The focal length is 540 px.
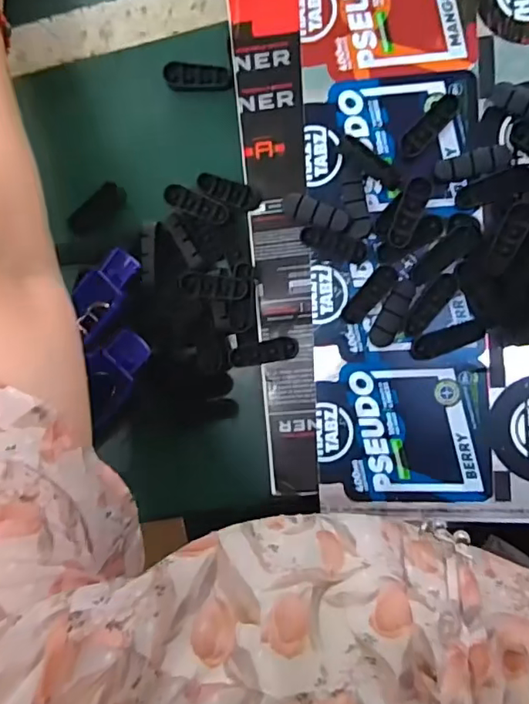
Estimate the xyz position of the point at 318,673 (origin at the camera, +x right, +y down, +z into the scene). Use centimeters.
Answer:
(2.4, 13.9, 23.3)

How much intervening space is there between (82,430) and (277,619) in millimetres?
132

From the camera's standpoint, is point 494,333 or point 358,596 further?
point 494,333

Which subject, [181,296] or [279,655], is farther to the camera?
[181,296]

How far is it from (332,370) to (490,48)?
238 mm

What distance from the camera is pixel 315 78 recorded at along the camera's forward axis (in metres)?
0.372

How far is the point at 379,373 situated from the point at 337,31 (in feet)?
0.772

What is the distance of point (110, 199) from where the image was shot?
39.5 centimetres

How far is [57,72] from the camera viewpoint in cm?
41.3

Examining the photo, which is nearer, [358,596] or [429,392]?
[358,596]

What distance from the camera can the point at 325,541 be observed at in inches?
11.83

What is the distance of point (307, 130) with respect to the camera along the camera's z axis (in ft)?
1.229

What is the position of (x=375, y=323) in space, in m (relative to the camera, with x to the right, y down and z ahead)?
(0.076, -0.019, 0.369)

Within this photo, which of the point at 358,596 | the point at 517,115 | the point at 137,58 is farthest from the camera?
the point at 137,58

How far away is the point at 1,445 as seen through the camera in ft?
0.776

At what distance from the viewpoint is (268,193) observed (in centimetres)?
38.3

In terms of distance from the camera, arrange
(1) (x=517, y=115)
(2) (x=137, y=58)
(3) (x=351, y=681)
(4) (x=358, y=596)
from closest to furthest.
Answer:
(3) (x=351, y=681)
(4) (x=358, y=596)
(1) (x=517, y=115)
(2) (x=137, y=58)

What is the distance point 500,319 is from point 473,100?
0.484ft

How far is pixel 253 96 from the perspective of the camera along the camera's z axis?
1.238ft

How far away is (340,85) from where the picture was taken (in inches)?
14.56

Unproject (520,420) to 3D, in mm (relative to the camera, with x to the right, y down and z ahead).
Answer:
(170, 46, 357)

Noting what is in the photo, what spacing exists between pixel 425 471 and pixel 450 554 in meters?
0.073

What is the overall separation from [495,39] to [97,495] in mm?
376
